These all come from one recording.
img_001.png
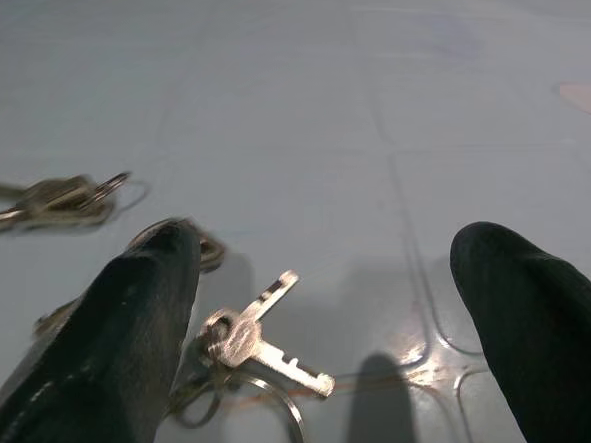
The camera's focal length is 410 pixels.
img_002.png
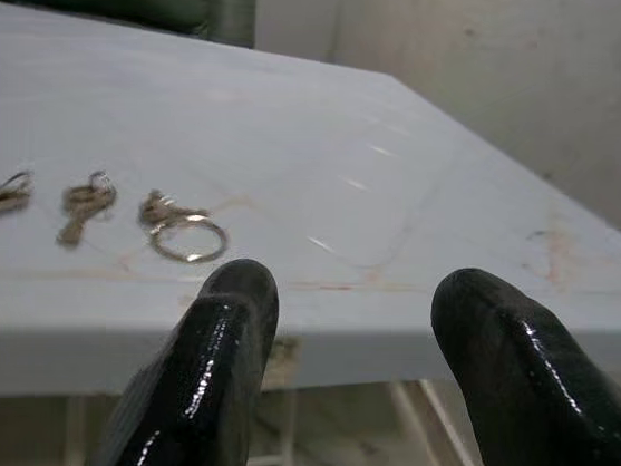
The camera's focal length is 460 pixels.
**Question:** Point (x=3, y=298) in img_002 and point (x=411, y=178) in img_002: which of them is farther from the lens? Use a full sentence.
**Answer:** Between point (x=3, y=298) in img_002 and point (x=411, y=178) in img_002, the greater distance from the camera belongs to point (x=411, y=178) in img_002.

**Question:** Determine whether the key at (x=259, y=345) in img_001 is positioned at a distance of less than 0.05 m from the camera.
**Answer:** no

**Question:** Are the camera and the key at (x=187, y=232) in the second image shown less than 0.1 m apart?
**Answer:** no

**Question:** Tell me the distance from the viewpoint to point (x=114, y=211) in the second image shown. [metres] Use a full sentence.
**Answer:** The depth of point (x=114, y=211) in the second image shown is 0.251 m.

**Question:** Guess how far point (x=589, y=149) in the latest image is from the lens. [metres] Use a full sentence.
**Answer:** The camera depth at point (x=589, y=149) in the latest image is 0.798 m.

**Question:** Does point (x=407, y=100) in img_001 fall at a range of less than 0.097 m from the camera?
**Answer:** no

